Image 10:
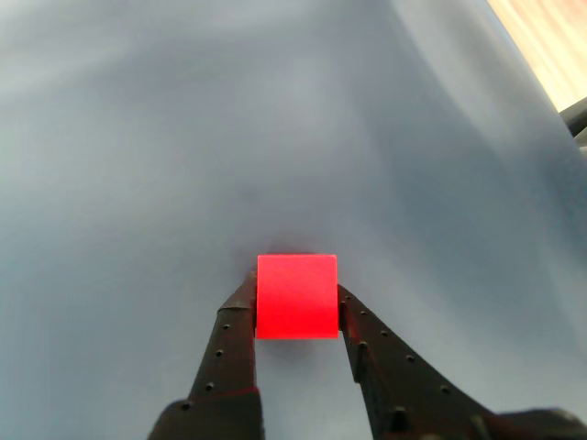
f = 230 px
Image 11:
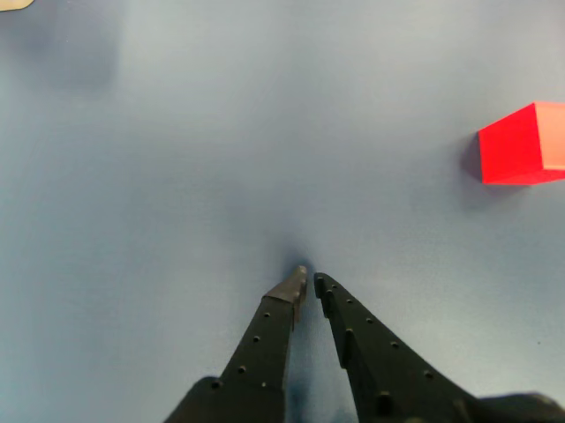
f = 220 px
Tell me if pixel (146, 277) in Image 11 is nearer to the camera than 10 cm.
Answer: No.
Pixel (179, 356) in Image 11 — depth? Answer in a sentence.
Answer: Relative to the camera, pixel (179, 356) in Image 11 sits at a depth of 13.7 cm.
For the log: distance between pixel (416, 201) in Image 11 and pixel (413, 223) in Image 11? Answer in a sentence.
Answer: A string stretched from pixel (416, 201) in Image 11 to pixel (413, 223) in Image 11 would measure 1.4 cm.
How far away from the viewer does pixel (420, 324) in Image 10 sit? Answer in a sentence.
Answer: The distance between the lens and pixel (420, 324) in Image 10 is 15.1 cm.
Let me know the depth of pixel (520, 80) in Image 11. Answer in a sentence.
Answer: Seen from the camera, pixel (520, 80) in Image 11 lies at a depth of 14.0 cm.
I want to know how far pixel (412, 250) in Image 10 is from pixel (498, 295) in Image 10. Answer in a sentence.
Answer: The direct distance between pixel (412, 250) in Image 10 and pixel (498, 295) in Image 10 works out to 7.0 cm.
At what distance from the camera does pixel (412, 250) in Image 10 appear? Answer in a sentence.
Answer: Pixel (412, 250) in Image 10 lies at roughly 15.6 cm from the camera.
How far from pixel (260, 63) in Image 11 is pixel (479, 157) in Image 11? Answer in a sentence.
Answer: The direct distance between pixel (479, 157) in Image 11 and pixel (260, 63) in Image 11 works out to 15.7 cm.
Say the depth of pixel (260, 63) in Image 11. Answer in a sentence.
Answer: The camera sees pixel (260, 63) in Image 11 at a depth of 15.0 cm.
